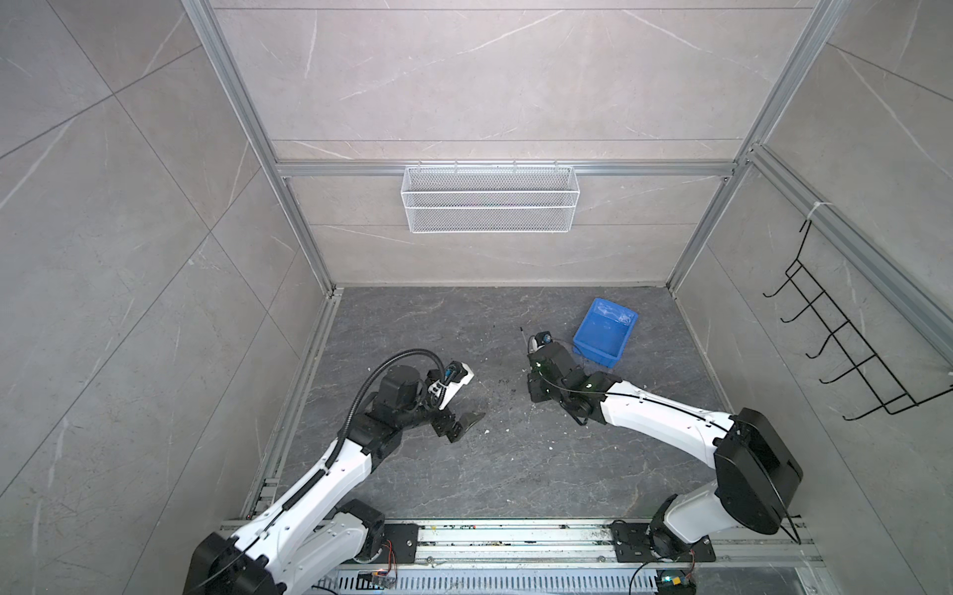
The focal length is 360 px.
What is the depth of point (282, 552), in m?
0.423
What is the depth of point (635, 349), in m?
1.078
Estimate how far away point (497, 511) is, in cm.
79.3
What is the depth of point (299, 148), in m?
0.915
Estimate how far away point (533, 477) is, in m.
0.837
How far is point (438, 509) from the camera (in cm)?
79.3
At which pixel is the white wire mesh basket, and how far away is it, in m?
(431, 205), 0.901 m
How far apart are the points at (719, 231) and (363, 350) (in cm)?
110.7
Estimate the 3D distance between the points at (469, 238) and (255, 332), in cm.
63.3
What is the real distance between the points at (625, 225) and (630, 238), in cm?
5.6
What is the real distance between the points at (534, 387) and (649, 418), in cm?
28.4
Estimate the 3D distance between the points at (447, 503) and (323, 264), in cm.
83.6
